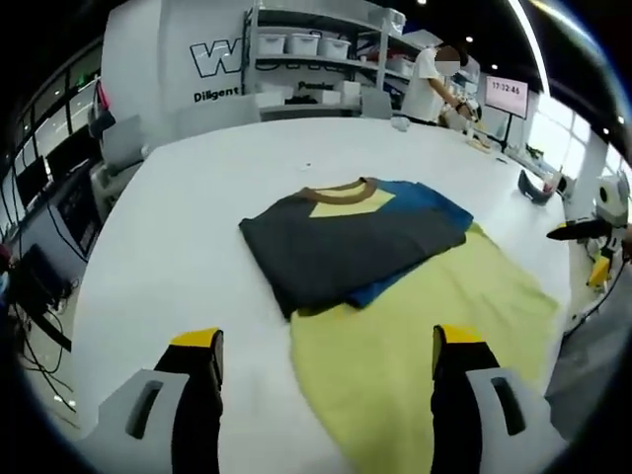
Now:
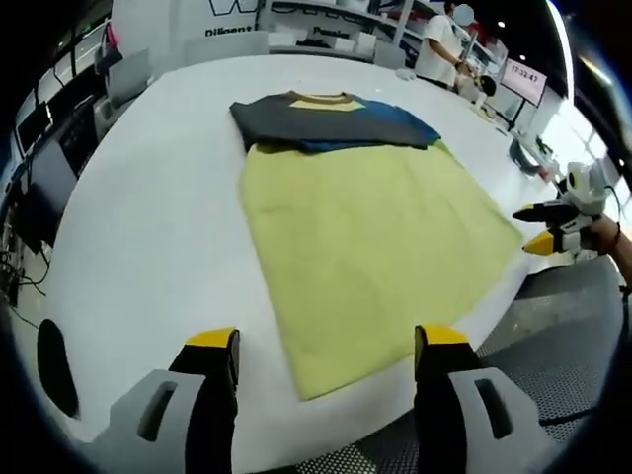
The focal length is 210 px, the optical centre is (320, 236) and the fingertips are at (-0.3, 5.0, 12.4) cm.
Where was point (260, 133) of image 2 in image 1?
[294, 288]
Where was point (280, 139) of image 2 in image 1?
[322, 297]
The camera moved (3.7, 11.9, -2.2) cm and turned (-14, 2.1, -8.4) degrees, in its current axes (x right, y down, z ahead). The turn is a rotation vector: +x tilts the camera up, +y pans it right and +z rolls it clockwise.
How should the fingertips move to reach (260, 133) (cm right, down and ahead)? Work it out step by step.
Match in image 1: (294, 288)
Lens distortion: too large to triangulate
Depth by eye ≈ 22.6 cm
Right of the camera ≈ -7.4 cm
Down from the camera ≈ -12.5 cm
Offset = (right, down, depth) - fingertips = (-7.4, -12.5, 22.6) - (-0.3, 5.0, 12.4) = (-7.1, -17.5, 10.2) cm
Between the fingers? no
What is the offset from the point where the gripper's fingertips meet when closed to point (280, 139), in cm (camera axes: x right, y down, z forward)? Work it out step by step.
Match in image 1: (322, 297)
Lens distortion: too large to triangulate
Depth by eye ≈ 22.0 cm
Right of the camera ≈ -4.6 cm
Down from the camera ≈ -11.2 cm
Offset = (right, down, depth) - fingertips = (-4.6, -11.2, 22.0) - (-0.3, 5.0, 12.4) = (-4.3, -16.2, 9.6) cm
Between the fingers? no
